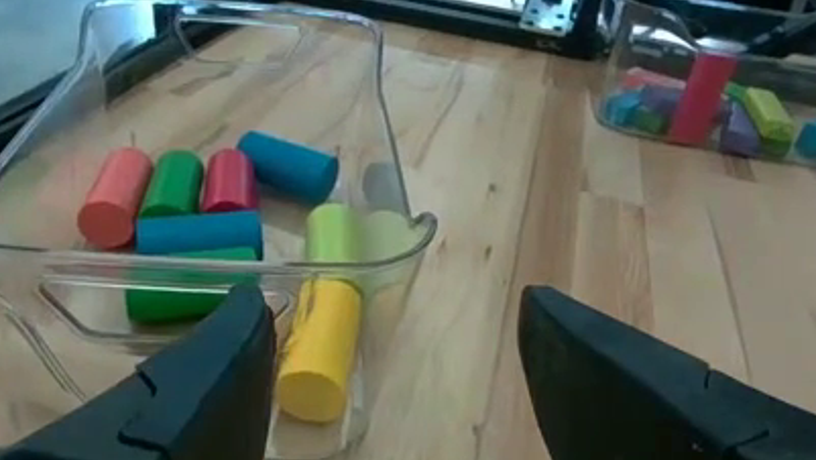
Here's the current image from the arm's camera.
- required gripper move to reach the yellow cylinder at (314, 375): left by 0.019 m, down by 0.099 m and forward by 0.129 m
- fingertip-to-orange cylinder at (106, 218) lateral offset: left by 0.131 m
